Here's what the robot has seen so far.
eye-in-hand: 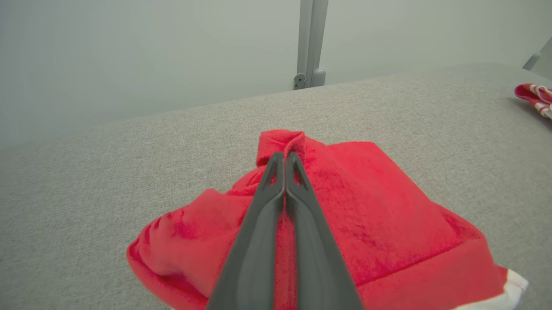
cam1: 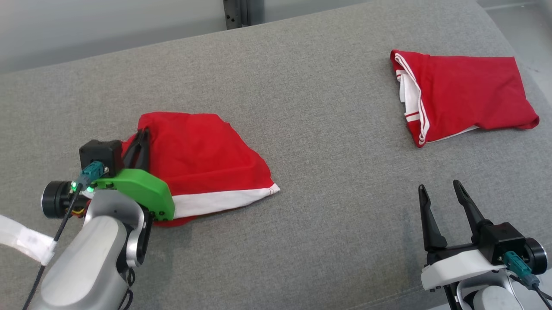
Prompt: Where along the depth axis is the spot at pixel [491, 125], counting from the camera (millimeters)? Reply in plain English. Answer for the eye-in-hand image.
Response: I'd say 270 mm.

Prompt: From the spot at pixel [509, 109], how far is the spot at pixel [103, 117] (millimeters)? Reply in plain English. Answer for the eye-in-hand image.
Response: I get 875 mm.

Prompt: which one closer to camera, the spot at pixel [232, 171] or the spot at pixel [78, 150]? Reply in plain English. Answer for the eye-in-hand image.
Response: Closer: the spot at pixel [232, 171]

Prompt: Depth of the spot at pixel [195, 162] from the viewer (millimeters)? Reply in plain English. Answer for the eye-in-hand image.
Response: Depth: 232 mm.

